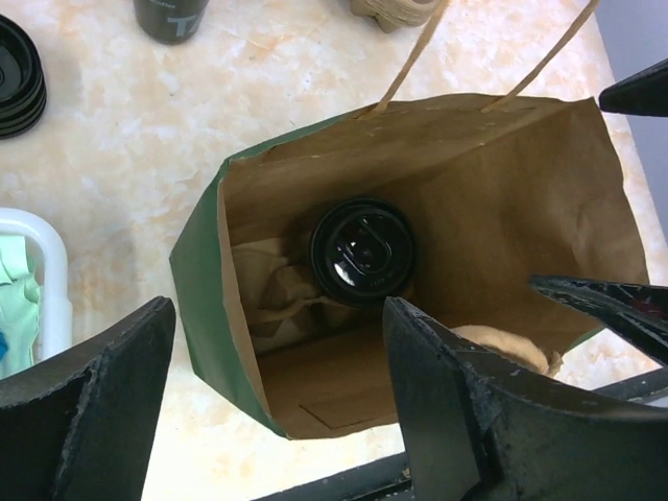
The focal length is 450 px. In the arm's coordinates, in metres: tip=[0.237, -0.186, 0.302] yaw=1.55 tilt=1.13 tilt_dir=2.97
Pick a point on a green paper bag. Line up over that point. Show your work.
Green paper bag: pixel (496, 167)
Spot straight below the gripper: (184, 341)
Error right in the picture ≈ 0.180 m
Error up in the picture ≈ 0.110 m
Picture right, in the arm's axes = (cos(yaw), sin(yaw)) = (cos(1.55), sin(1.55)) = (0.021, 1.000)
Picture up, in the arm's axes = (-sin(yaw), cos(yaw)) = (-1.000, 0.021)
Move = error right * picture right + error up * picture up = 0.180 * (0.021, 1.000) + 0.110 * (-1.000, 0.021) = (-0.106, 0.182) m
Goal = tip + move = (0.237, -0.186) + (-0.106, 0.182) = (0.131, -0.004) m
Length of the move = sqrt((-0.106)^2 + 0.182^2) = 0.211 m
Lined up to begin with (within 0.02 m)? 0.211 >= 0.02, so no
